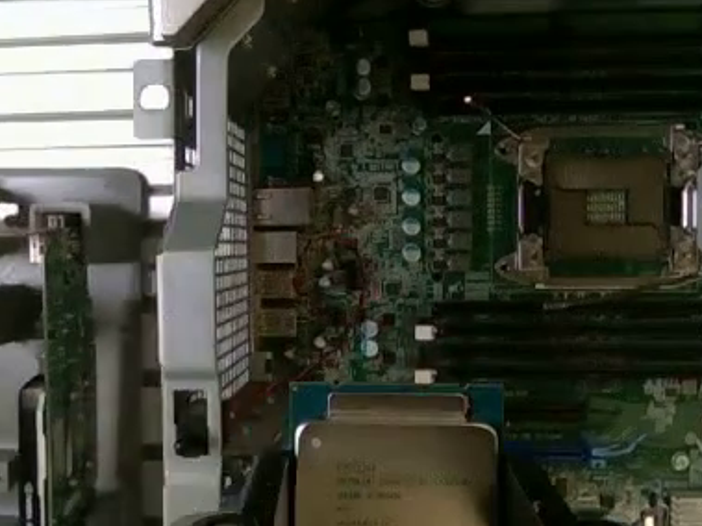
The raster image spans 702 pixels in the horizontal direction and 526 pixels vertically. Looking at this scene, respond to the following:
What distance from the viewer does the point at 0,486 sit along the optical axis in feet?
1.18

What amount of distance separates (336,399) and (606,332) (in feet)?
0.79

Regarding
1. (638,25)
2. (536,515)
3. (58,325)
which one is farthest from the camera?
(638,25)

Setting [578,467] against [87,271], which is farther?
[87,271]

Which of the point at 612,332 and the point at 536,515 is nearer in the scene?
the point at 536,515

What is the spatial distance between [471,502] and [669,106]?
27.3cm

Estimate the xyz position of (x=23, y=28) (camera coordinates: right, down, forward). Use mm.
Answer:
(-174, -125, 384)

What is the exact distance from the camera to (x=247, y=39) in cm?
23.1

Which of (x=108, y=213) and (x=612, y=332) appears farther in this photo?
(x=108, y=213)

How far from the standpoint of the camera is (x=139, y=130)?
0.22 metres

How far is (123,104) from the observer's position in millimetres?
381

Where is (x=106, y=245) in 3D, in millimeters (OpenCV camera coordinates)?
(-127, -9, 376)

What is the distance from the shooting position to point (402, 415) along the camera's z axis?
0.14 metres

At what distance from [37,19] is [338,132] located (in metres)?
0.17

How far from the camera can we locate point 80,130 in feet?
1.26

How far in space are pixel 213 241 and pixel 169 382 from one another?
43 mm

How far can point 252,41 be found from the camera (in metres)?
0.24

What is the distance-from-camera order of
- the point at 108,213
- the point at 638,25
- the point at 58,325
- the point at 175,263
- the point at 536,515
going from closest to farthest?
the point at 536,515
the point at 175,263
the point at 58,325
the point at 638,25
the point at 108,213

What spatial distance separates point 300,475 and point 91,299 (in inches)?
10.89

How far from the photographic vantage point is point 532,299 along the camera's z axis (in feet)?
1.15

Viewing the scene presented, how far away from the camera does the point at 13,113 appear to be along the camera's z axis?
386mm

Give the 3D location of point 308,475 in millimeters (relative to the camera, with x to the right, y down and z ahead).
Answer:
(-8, 39, 135)

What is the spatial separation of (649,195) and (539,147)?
56 mm
